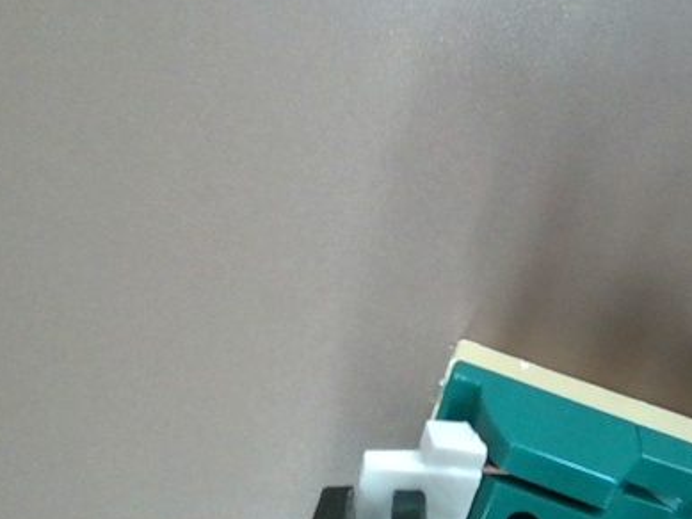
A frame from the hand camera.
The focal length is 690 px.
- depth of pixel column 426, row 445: 163 mm
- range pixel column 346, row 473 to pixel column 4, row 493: 136 mm
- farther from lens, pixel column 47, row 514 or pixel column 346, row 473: pixel column 47, row 514
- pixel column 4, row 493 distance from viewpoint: 267 mm
